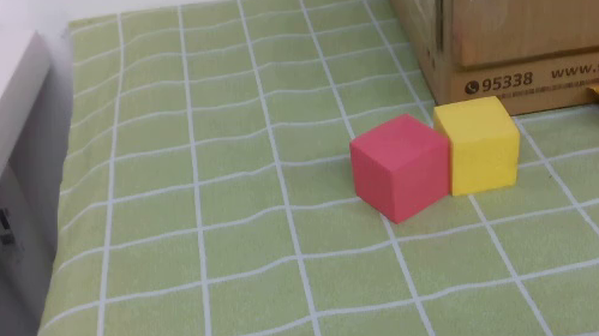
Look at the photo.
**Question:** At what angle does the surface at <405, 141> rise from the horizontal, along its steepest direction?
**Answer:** 3°

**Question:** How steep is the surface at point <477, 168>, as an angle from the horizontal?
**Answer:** 89°

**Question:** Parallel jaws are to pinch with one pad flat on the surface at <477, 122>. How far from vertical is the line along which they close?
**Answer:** 4°

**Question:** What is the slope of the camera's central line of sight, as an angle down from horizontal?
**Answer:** 36°

